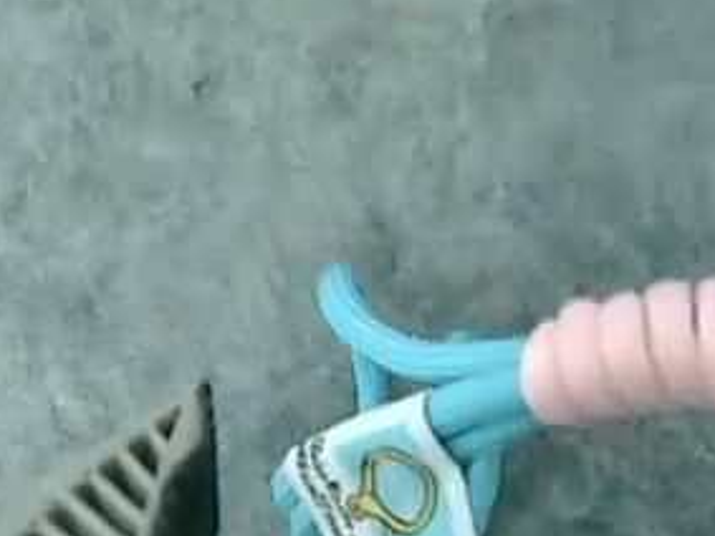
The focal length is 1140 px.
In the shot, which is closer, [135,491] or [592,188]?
[135,491]

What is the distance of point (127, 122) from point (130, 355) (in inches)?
1.88

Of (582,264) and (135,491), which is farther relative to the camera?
(582,264)

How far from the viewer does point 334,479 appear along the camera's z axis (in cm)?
16.1

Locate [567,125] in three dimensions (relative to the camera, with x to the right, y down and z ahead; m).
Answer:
(0.040, -0.027, 0.216)

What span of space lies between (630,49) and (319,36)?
0.199ft

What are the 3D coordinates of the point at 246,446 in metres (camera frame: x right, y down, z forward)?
(-0.020, 0.031, 0.200)

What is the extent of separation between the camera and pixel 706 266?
0.672ft

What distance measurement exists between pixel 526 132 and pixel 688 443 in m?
0.06

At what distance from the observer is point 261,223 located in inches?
8.44

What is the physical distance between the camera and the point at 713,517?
0.19m

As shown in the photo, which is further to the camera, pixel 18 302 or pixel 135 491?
pixel 18 302

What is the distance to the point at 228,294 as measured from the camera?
0.690 feet

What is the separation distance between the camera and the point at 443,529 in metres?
0.16

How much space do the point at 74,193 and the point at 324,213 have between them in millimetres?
49

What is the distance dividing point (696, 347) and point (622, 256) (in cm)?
6.6

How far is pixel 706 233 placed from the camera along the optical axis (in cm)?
20.7

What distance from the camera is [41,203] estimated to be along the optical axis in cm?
22.0

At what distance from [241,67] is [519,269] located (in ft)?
0.23

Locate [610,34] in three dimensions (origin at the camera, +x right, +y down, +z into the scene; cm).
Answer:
(4.9, -4.5, 22.2)

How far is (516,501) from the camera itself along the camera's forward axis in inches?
7.61
